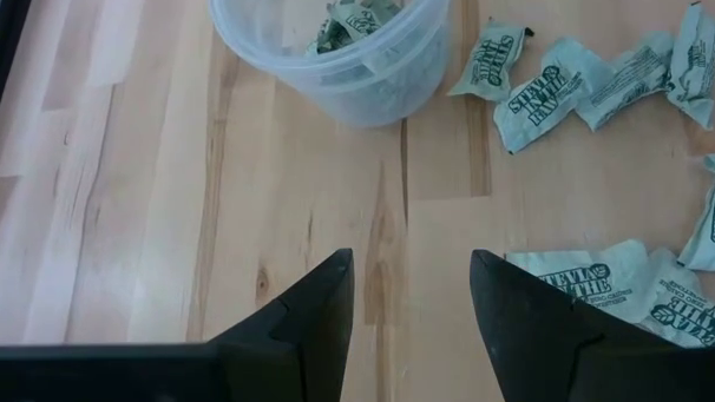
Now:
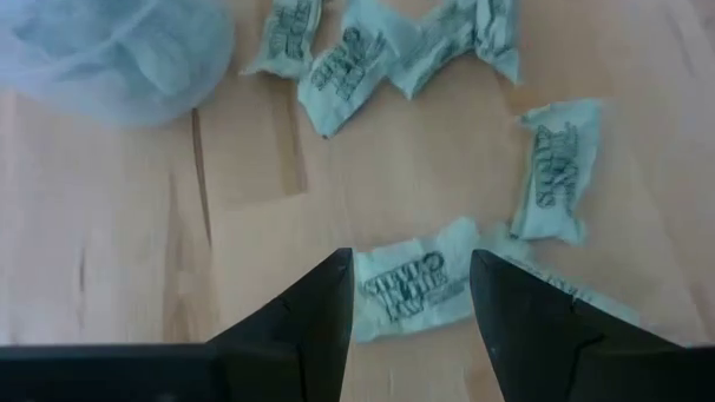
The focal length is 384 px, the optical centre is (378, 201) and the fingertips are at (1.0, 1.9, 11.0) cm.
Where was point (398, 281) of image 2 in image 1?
[565, 281]
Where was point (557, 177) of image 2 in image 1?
out of view
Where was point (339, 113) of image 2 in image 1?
[527, 135]
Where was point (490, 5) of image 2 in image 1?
[689, 55]
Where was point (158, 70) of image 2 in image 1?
[387, 84]
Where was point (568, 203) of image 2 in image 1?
out of view
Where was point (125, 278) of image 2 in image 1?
[340, 239]
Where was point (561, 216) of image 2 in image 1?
out of view
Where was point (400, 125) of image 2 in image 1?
[581, 151]
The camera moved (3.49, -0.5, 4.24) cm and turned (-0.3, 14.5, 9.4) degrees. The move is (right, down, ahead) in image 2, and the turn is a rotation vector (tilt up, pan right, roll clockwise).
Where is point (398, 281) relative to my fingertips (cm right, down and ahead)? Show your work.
Match in image 1: (565, 281)
Lens distortion: small
With the camera's turn undone = (565, 281) rotated by (0.3, -14.5, -9.4) degrees = (465, 251)
Parallax in x = 465 − 398 = 67 px
Pixels from centre = 465 − 378 = 87 px
Depth = (focal length × move right − pixels from centre × move ahead) / parallax = (384 × 3.49 − 87 × 4.24) / 67 = (1340.16 − 368.88) / 67 = 971.28 / 67 = 14.5 cm
Right of the camera = (x − centre x) × depth / focal length = (398 − 378) × 14.5 / 384 = 0.8 cm
Down from the camera = (y − centre y) × depth / focal length = (281 − 201) × 14.5 / 384 = 3.0 cm
From the fingertips = (right, down, depth) − fingertips = (0.8, 3.0, 14.5) − (1.0, 1.9, 11.0) = (-0.2, 1.1, 3.5) cm
Would the fingertips close on that exact spot? no
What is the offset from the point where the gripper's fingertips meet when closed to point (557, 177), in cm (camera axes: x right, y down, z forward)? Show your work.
Match in image 1: out of view, so can't triangulate
Depth by eye ≈ 14.4 cm
Right of the camera = (x − centre x) × depth / focal length = (557 − 378) × 14.4 / 384 = 6.7 cm
Down from the camera = (y − centre y) × depth / focal length = (177 − 201) × 14.4 / 384 = -0.9 cm
From the fingertips = (right, down, depth) − fingertips = (6.7, -0.9, 14.4) − (1.0, 1.9, 11.0) = (5.7, -2.8, 3.4) cm
Would the fingertips close on that exact spot? no
